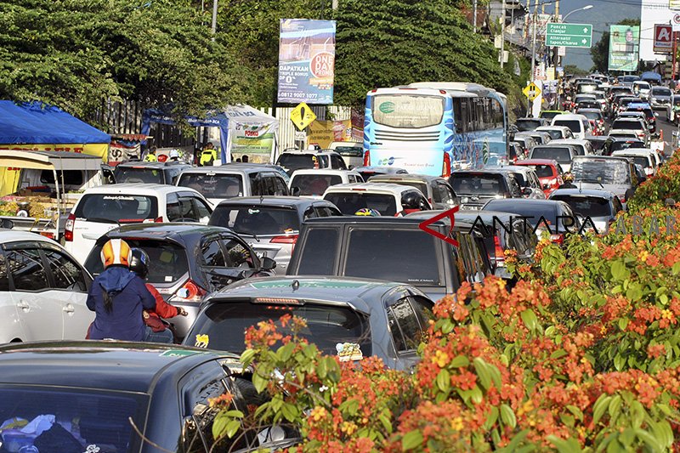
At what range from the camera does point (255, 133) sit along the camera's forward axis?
41.5 meters

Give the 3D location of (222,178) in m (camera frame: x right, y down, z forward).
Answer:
(-2.07, -0.85, 21.12)

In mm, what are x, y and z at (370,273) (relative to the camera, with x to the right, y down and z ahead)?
(266, 412, 10586)

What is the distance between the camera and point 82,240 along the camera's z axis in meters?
16.2

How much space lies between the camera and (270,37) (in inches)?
2183

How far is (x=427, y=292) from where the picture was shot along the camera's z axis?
10195 millimetres

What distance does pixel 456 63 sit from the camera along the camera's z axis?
55219 mm

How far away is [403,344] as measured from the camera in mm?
7648

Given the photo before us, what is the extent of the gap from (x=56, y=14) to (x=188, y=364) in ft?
83.0

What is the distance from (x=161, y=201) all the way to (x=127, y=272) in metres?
7.95

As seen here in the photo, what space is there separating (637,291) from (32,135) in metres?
19.7

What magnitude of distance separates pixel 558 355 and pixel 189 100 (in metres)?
31.8

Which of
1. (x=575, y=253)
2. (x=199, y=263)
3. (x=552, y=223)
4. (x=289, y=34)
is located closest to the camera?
(x=575, y=253)

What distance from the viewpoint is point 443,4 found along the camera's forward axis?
57.1 metres

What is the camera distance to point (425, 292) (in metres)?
10.2

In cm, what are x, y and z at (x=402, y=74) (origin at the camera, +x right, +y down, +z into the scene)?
(281, -684, 5403)

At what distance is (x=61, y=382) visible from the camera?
4902 millimetres

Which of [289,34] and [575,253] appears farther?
[289,34]

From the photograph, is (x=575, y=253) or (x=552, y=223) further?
(x=552, y=223)

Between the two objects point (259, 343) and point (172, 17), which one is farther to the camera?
point (172, 17)

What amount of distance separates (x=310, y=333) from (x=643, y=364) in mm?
2317

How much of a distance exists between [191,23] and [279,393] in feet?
113

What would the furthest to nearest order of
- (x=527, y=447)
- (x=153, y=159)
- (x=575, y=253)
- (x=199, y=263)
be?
(x=153, y=159) > (x=199, y=263) > (x=575, y=253) > (x=527, y=447)
